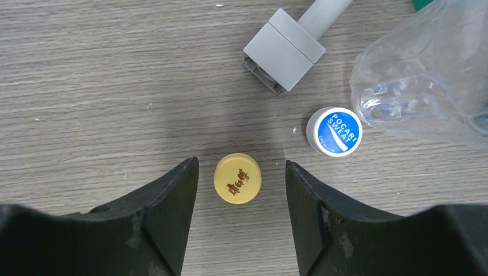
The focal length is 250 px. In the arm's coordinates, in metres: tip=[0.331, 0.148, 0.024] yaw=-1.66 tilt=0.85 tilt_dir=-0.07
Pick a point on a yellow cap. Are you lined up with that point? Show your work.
Yellow cap: pixel (237, 180)
Where the gripper would land if lowered straight down: (240, 166)
Offset right in the image ≈ -0.001 m
Offset up in the image ≈ -0.007 m
Image right, in the arm's axes = (cos(yaw), sin(yaw)) = (cos(-1.66), sin(-1.66)) = (-0.089, -0.996)
Image up, in the arm's axes = (-sin(yaw), cos(yaw)) = (0.996, -0.089)
Move = offset right × image right + offset up × image up = -0.001 × (-0.089, -0.996) + (-0.007) × (0.996, -0.089) = (-0.007, 0.002) m
Goal = tip + move = (0.331, 0.148) + (-0.007, 0.002) = (0.324, 0.150) m
Distance to move = √((-0.007)² + 0.002²) = 0.007 m
Lined up (within 0.02 m)? 0.007 < 0.02, so yes
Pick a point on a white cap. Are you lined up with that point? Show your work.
White cap: pixel (334, 131)
Where the gripper would land if lowered straight down: (240, 166)
Offset right in the image ≈ 0.054 m
Offset up in the image ≈ 0.022 m
Image right, in the arm's axes = (cos(yaw), sin(yaw)) = (cos(-1.66), sin(-1.66)) = (-0.089, -0.996)
Image up, in the arm's axes = (-sin(yaw), cos(yaw)) = (0.996, -0.089)
Move = offset right × image right + offset up × image up = 0.054 × (-0.089, -0.996) + 0.022 × (0.996, -0.089) = (0.017, -0.056) m
Goal = tip + move = (0.331, 0.148) + (0.017, -0.056) = (0.348, 0.092) m
Distance to move = √(0.017² + (-0.056)²) = 0.059 m
Lined up (within 0.02 m)? 0.059 ≥ 0.02, so no
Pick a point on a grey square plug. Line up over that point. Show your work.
Grey square plug: pixel (283, 50)
Where the gripper would land if lowered straight down: (240, 166)
Offset right in the image ≈ 0.022 m
Offset up in the image ≈ 0.062 m
Image right, in the arm's axes = (cos(yaw), sin(yaw)) = (cos(-1.66), sin(-1.66)) = (-0.089, -0.996)
Image up, in the arm's axes = (-sin(yaw), cos(yaw)) = (0.996, -0.089)
Move = offset right × image right + offset up × image up = 0.022 × (-0.089, -0.996) + 0.062 × (0.996, -0.089) = (0.060, -0.027) m
Goal = tip + move = (0.331, 0.148) + (0.060, -0.027) = (0.391, 0.121) m
Distance to move = √(0.060² + (-0.027)²) = 0.066 m
Lined up before the move (within 0.02 m)? 0.066 ≥ 0.02, so no
